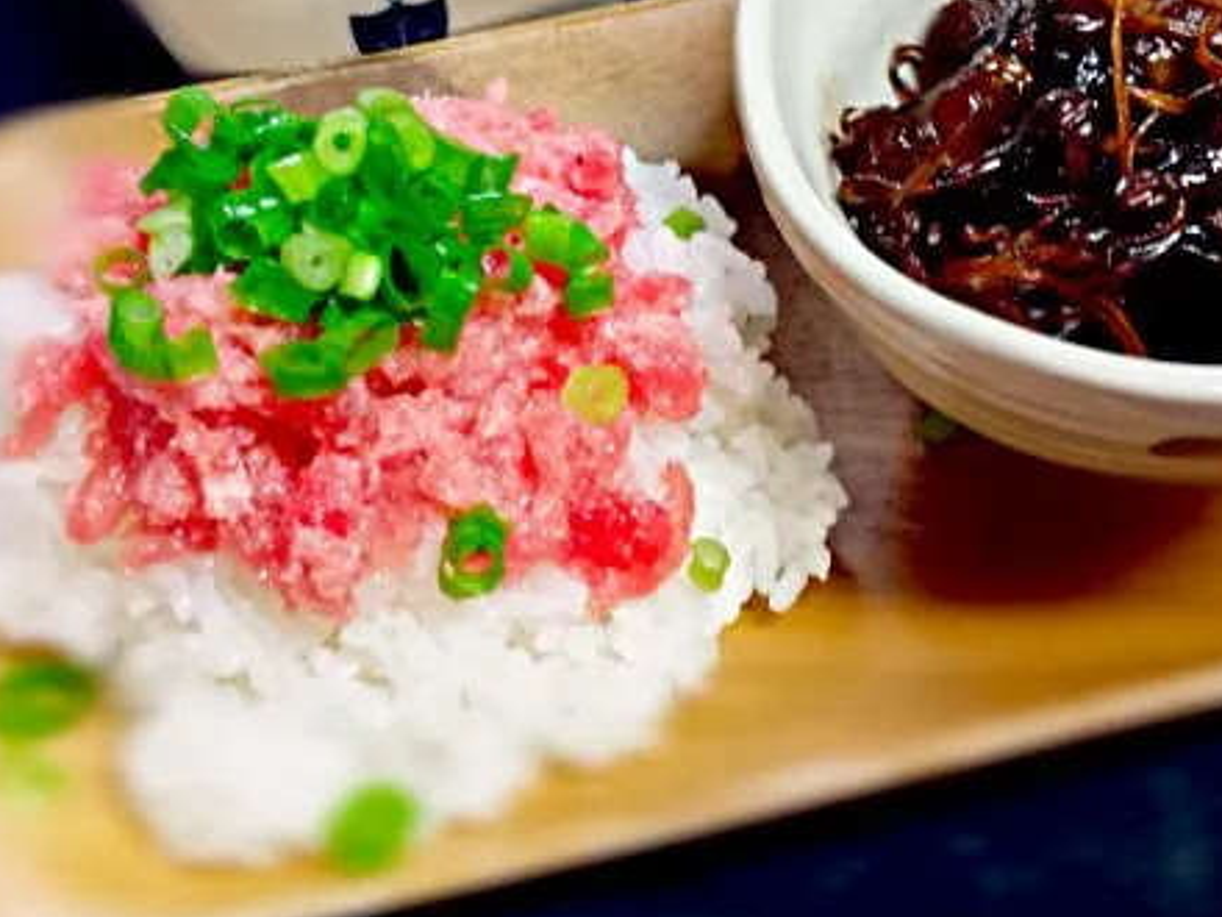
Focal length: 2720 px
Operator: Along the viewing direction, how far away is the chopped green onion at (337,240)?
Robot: around 34.7 cm
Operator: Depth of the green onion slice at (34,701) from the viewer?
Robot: around 34.3 cm
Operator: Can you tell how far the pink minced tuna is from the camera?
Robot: around 34.7 cm
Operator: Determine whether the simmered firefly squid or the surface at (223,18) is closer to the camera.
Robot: the simmered firefly squid
